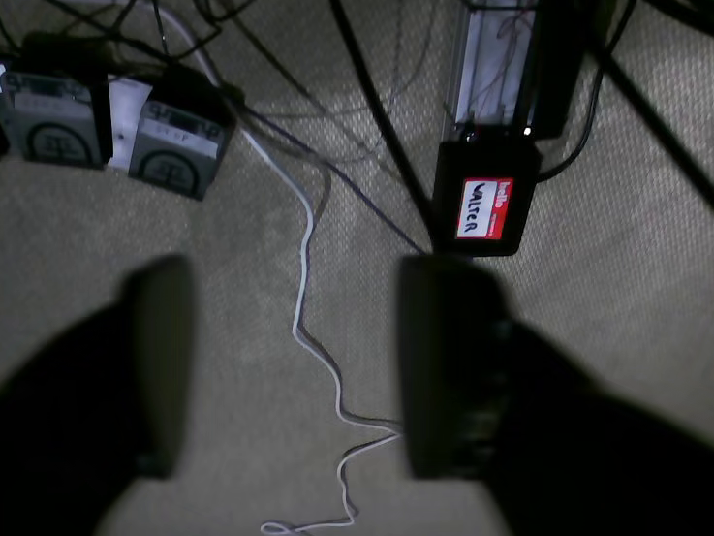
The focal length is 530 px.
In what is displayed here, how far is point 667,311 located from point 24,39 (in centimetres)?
89.5

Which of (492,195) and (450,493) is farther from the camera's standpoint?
(450,493)

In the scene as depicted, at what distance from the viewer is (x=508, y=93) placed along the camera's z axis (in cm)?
54.4

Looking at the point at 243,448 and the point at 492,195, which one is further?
the point at 243,448

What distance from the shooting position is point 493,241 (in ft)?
2.012

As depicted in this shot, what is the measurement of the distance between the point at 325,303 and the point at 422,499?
52.2cm

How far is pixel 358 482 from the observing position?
0.992 m

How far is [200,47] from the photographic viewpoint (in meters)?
0.535

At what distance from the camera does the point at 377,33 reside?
0.536 m

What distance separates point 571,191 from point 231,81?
17.16 inches

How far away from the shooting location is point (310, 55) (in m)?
0.548

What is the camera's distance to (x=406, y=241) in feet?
2.244

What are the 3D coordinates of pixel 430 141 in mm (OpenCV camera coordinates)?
(79, -139, 605)

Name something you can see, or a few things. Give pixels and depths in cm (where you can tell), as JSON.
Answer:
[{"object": "red label", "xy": [484, 199], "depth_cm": 58.8}, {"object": "white cable", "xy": [297, 329]}]

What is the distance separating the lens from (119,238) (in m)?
0.670

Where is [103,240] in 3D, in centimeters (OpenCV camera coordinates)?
(-33.6, -3.6, 66.9)

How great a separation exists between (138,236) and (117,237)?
27mm
